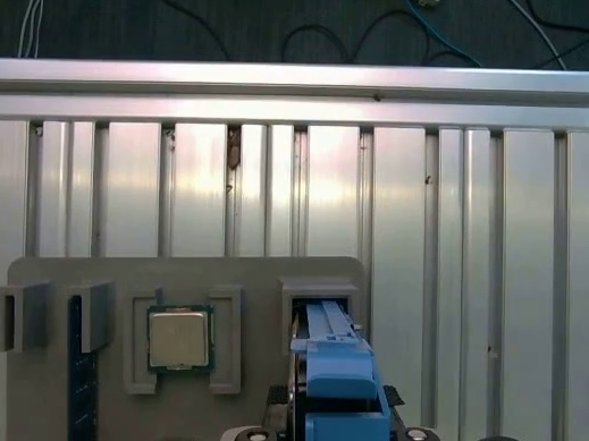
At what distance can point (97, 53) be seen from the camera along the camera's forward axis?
1139mm

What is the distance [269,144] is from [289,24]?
97.7cm

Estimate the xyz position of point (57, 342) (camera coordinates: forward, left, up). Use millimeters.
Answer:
(258, 137, -71)

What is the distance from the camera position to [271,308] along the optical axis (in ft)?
0.847

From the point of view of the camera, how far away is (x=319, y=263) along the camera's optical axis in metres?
0.262

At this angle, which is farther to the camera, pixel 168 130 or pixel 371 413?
pixel 168 130

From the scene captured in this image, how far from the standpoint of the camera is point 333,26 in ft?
3.746

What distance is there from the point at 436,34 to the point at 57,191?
3.616 feet

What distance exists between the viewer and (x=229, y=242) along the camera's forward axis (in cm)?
27.0

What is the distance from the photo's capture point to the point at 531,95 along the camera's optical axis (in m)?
0.276

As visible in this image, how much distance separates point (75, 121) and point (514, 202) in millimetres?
273

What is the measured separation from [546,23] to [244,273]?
1.237 metres

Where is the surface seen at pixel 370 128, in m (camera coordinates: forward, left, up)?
(0.277, -0.047, 0.056)

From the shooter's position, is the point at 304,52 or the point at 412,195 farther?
the point at 304,52

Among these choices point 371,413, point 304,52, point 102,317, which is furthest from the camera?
point 304,52

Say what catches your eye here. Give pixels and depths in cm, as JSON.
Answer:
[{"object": "CPU chip", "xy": [179, 338], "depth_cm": 24.6}, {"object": "carrier", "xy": [335, 389], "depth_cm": 12.1}]

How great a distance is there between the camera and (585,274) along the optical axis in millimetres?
270

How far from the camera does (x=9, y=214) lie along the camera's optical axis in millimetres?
271
